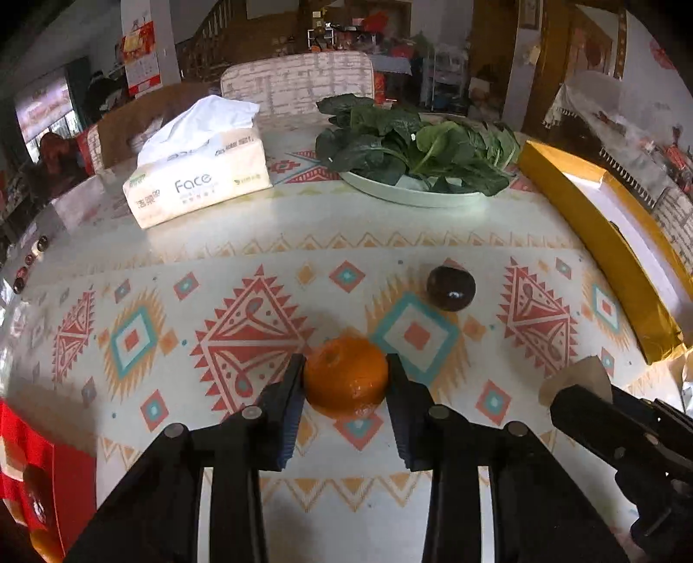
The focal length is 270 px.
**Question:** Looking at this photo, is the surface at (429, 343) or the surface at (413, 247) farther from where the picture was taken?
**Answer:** The surface at (413, 247)

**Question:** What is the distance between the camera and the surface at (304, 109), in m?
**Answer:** 0.581 m

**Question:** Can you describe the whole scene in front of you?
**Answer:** My black gripper is around an orange fruit above a table with a colourful geometric pattern. Also on the table are a pack of tissues, a plate of leafy greens, a dark round object and a yellow-edged box. Behind it are chairs and a cluttered room with a wooden staircase.

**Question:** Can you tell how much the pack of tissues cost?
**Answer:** No, I can't tell its price from the photo.

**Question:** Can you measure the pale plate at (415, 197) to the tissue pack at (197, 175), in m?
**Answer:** 0.185 m

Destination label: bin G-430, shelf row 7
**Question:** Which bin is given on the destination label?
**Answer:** The label gives bin G-430.

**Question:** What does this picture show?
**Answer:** It shows a robot gripper at an orange fruit over a patterned table, with tissues and leafy greens further back.

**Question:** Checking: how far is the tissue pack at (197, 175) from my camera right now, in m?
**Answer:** 0.188 m

